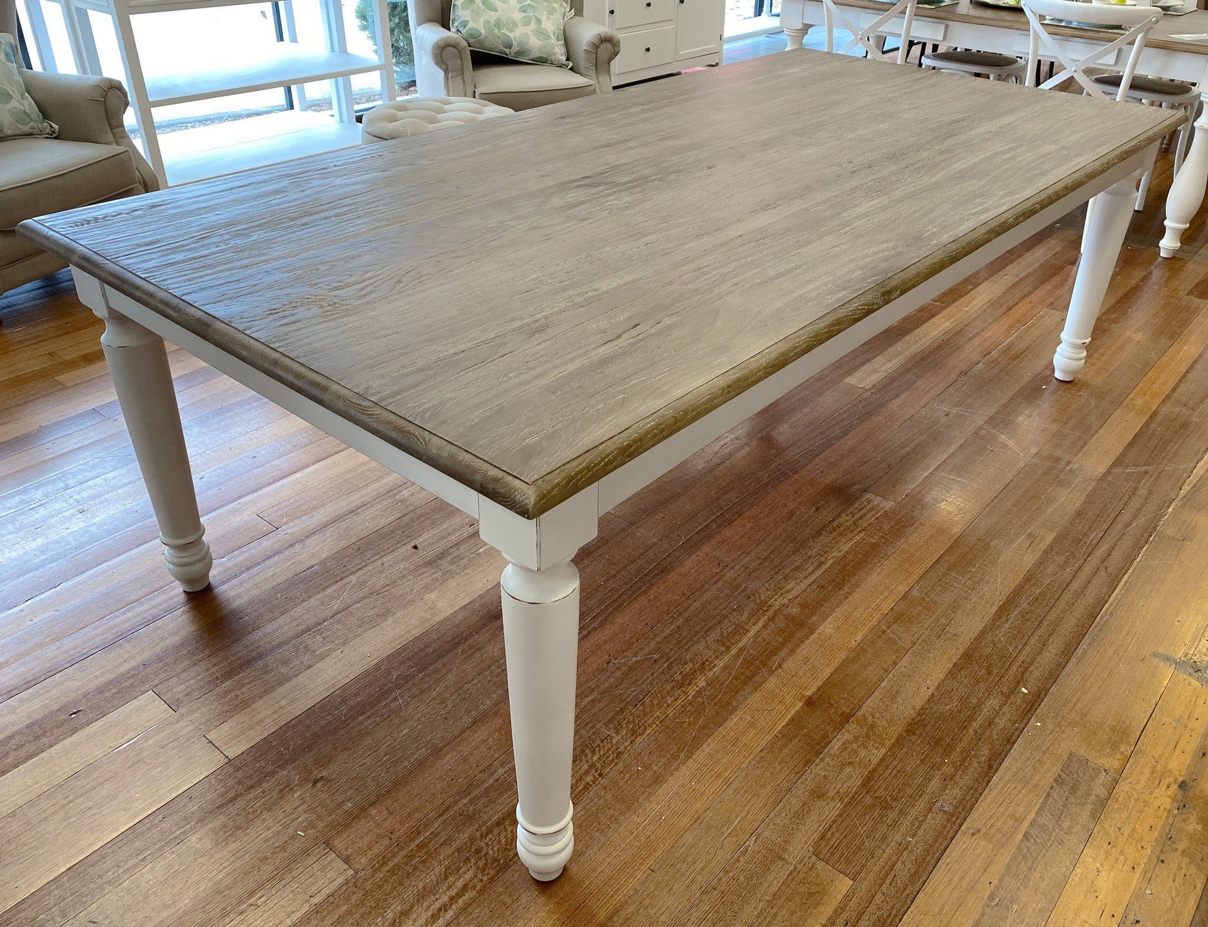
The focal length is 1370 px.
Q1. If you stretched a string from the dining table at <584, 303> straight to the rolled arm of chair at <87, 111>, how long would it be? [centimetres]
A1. 282 cm

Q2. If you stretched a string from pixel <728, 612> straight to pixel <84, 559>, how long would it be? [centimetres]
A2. 146 cm

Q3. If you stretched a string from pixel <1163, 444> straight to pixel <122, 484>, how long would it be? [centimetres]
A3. 271 cm

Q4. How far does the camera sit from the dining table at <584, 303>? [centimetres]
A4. 234 cm

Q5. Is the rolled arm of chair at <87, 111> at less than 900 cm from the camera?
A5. Yes

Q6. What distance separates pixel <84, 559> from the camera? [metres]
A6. 3.10 m

